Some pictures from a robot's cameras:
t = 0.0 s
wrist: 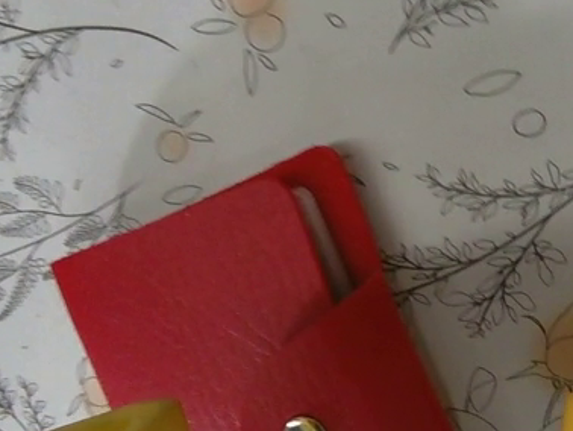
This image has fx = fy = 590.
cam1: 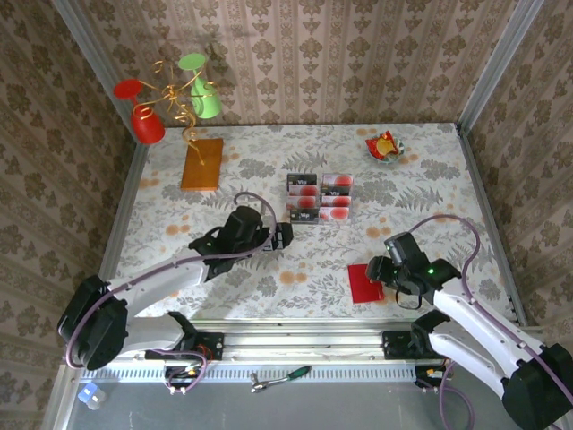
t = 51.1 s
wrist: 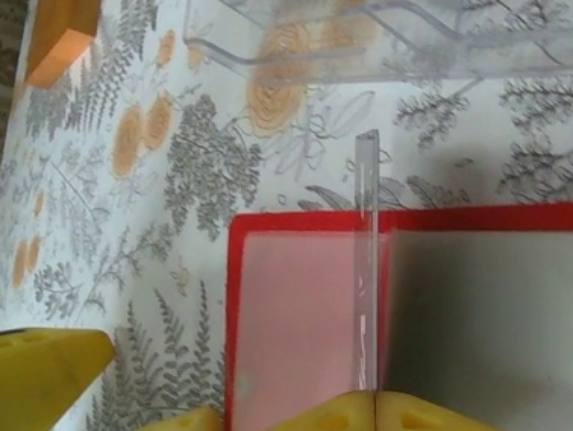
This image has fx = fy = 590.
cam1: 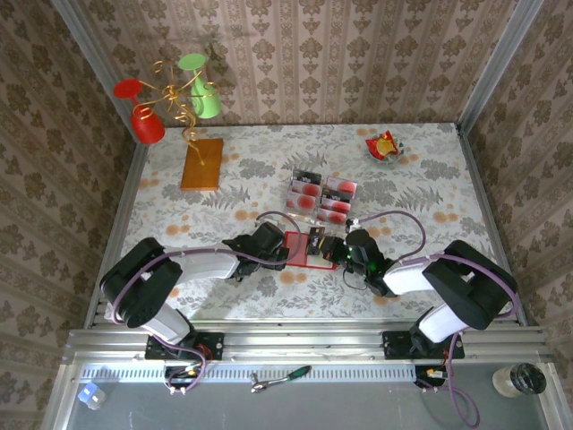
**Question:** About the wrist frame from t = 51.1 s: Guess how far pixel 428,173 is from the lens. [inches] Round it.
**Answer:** It's 6 in away.

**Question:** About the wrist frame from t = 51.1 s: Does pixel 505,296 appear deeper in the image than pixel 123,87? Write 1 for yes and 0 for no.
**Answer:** 0

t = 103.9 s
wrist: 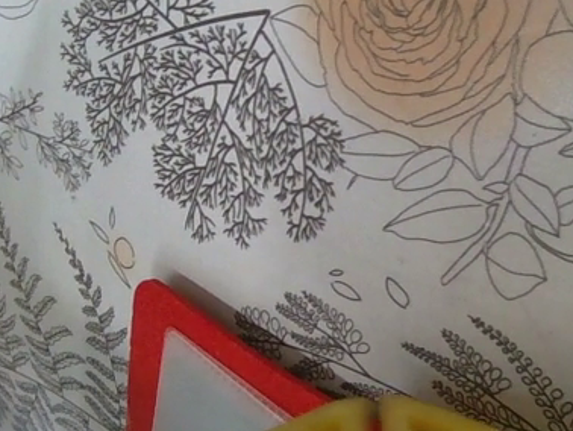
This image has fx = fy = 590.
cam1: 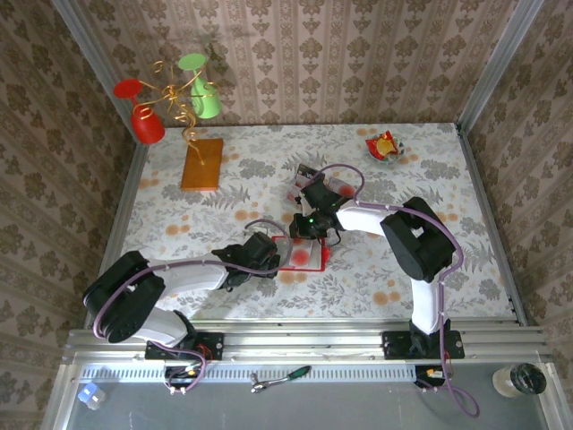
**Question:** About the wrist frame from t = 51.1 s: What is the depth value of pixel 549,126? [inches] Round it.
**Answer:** The camera is 5 in from pixel 549,126.

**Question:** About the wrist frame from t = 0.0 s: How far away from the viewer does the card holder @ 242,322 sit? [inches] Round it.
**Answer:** It's roughly 5 in from the lens.

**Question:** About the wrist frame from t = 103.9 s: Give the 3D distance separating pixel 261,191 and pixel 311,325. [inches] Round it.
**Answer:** My estimate is 1 in.

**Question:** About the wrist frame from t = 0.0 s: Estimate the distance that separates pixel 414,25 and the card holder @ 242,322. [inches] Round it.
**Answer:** Best guess: 3 in.

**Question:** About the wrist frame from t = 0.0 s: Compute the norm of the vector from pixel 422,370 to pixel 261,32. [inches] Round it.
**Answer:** ~3 in

